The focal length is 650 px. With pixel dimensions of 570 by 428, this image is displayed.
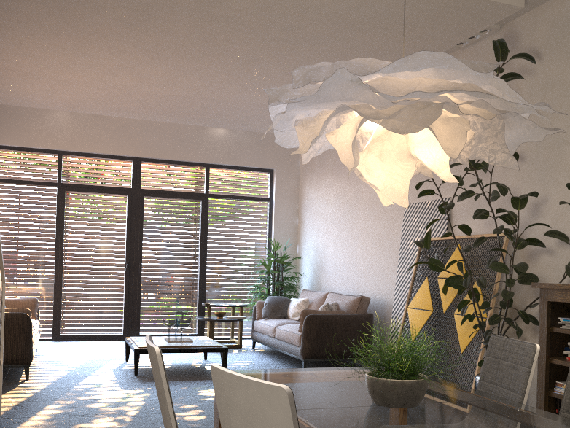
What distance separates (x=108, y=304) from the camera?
1021 centimetres

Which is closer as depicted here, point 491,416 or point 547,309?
point 491,416

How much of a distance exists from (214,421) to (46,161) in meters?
8.00

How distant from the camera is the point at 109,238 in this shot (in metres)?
10.3

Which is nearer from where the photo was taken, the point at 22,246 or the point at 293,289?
the point at 22,246

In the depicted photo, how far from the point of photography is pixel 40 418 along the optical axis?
16.2 feet

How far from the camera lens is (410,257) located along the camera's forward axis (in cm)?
731

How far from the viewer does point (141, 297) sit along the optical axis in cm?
1038

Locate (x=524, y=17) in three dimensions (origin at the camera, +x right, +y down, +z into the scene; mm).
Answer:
(2133, -1739, 5846)

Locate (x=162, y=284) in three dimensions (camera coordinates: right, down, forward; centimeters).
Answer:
(-198, 115, 1050)

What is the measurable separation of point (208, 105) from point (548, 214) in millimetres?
5139

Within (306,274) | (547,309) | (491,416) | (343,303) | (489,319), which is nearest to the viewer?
(491,416)

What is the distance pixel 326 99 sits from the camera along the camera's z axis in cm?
213

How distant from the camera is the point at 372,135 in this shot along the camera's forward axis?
7.87ft

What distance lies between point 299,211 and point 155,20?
5.56 meters

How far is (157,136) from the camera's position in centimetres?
1048

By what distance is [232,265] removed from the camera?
10898 millimetres

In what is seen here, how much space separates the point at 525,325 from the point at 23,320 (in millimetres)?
4842

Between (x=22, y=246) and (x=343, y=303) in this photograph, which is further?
(x=22, y=246)

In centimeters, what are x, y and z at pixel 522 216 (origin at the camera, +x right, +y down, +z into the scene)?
(209, 2, 564)

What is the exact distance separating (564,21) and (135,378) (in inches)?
208

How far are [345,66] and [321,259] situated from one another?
8.06 metres

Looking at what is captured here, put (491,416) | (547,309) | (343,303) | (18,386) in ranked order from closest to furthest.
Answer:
(491,416), (547,309), (18,386), (343,303)
